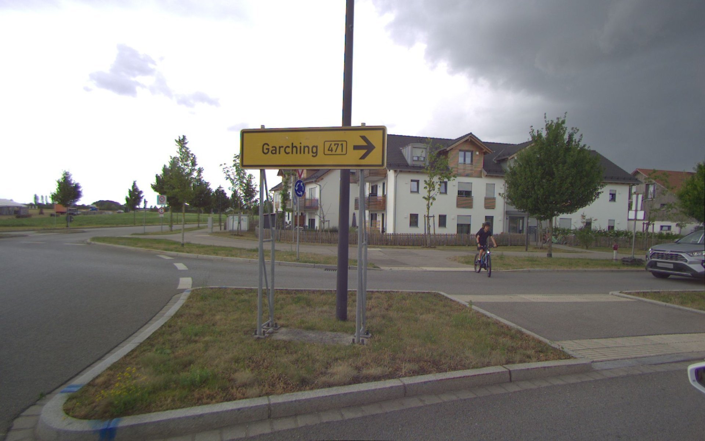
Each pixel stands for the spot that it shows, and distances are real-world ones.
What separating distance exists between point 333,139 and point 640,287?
8257 mm

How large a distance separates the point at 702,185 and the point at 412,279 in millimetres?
21942

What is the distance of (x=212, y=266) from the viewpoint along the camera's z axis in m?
10.2

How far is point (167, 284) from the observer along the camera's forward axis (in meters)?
7.25

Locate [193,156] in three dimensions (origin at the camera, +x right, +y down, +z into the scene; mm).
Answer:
(-8303, -3271, 18527)

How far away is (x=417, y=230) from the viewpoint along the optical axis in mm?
32059

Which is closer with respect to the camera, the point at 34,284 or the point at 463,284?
the point at 34,284

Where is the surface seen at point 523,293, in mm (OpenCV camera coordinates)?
(3564, 1424, 7683)

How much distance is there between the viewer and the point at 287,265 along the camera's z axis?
11.1 m

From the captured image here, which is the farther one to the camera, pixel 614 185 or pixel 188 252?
pixel 614 185

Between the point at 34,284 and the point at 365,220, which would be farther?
the point at 365,220

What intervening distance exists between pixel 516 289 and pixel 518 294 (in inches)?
33.4

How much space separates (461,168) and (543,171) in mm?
14968

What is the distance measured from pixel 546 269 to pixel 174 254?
12.9 meters

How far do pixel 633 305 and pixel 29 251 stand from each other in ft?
56.8

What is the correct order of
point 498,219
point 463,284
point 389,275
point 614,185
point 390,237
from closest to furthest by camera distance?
point 463,284
point 389,275
point 390,237
point 498,219
point 614,185

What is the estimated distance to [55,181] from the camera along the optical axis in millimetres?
37637

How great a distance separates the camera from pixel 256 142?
4.22m

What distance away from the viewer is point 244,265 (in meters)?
10.8

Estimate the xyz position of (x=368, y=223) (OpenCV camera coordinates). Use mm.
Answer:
(1184, 32, 33291)

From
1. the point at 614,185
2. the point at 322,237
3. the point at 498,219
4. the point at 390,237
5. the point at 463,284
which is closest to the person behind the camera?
the point at 463,284

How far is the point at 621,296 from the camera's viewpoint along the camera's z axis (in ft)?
25.1

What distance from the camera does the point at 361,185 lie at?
4300 centimetres
